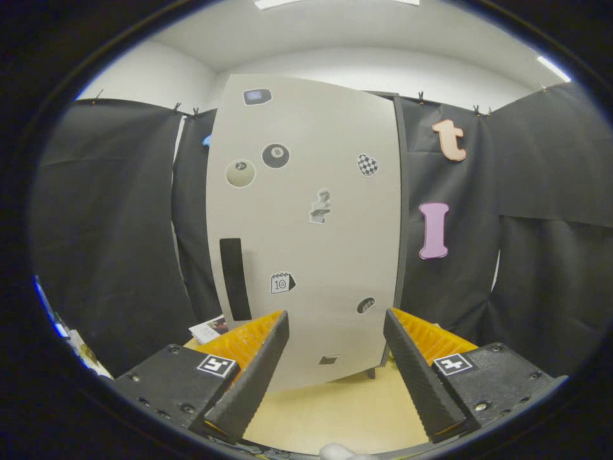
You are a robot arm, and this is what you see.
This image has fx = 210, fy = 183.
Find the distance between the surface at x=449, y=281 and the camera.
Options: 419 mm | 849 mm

849 mm

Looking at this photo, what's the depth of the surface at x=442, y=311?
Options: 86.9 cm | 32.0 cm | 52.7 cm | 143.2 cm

86.9 cm

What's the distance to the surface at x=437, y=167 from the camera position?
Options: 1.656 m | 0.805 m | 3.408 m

0.805 m

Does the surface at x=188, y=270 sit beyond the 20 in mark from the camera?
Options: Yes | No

Yes

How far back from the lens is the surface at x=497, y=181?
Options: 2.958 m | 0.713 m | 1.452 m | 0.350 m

0.713 m

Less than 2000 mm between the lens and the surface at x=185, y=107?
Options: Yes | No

Yes

